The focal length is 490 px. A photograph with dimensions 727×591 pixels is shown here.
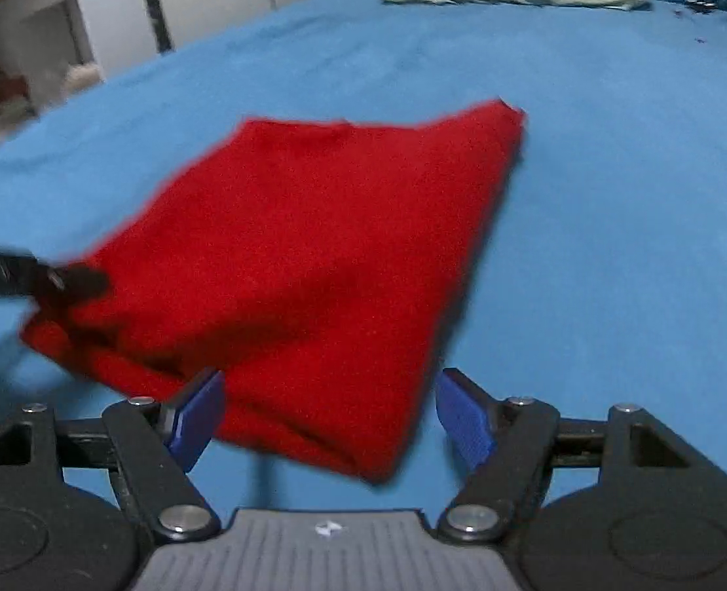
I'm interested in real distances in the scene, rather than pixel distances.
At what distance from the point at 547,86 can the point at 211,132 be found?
32.2 centimetres

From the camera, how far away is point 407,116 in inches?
14.96

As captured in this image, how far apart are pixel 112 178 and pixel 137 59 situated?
804mm

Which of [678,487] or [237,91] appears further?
[237,91]

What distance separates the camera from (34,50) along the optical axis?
0.952 m

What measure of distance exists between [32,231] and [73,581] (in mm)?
384

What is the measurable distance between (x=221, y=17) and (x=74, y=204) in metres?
1.134

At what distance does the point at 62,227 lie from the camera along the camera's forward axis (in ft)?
1.068

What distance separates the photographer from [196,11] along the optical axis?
1126mm

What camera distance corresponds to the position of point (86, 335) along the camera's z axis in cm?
20.4

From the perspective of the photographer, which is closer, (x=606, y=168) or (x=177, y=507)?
(x=177, y=507)

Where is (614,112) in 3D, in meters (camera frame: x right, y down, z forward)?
(0.206, -0.145, 0.341)

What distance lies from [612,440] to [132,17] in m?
1.230

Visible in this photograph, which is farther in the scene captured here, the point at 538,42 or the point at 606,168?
the point at 538,42

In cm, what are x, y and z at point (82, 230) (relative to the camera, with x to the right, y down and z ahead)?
(-20.4, -4.6, 31.3)

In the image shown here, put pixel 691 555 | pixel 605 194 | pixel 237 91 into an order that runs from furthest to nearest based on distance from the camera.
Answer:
pixel 237 91, pixel 605 194, pixel 691 555

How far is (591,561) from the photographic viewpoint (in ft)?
0.164

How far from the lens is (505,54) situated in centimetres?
52.5

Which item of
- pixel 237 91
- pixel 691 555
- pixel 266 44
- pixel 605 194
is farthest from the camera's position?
pixel 266 44

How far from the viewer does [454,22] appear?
749 millimetres

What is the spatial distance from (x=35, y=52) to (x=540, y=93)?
124.9cm

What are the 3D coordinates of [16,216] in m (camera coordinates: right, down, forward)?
(-0.319, -0.071, 0.366)

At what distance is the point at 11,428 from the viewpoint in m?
0.072
